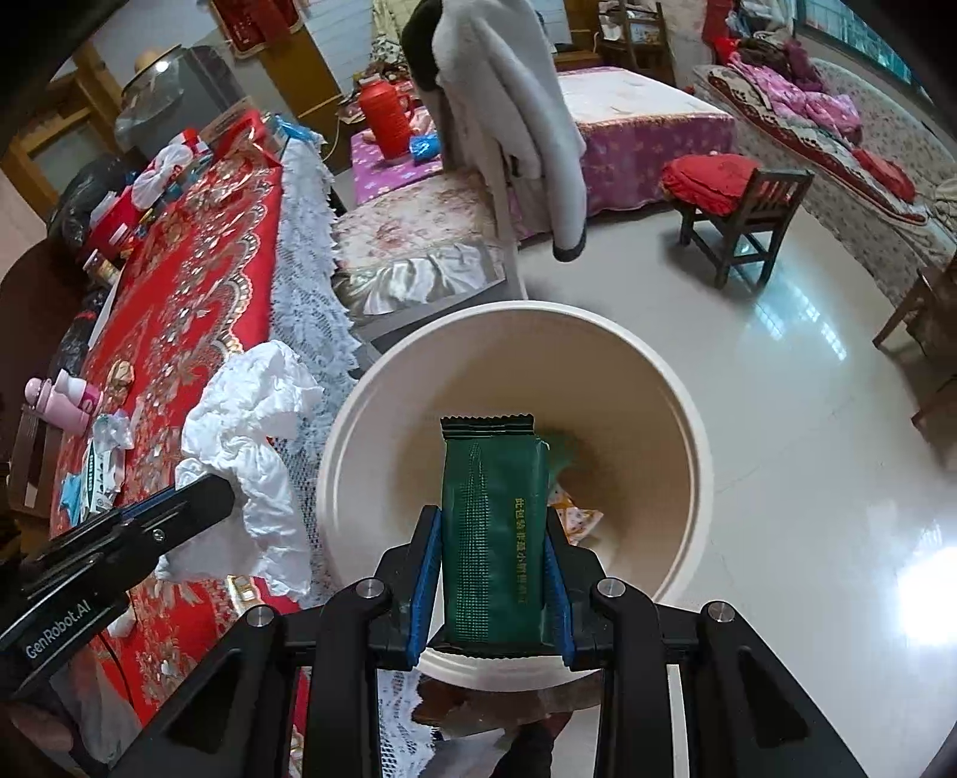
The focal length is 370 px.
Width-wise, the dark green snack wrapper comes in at three centimetres.
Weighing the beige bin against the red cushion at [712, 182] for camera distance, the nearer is the beige bin.
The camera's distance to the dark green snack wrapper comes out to eleven centimetres.
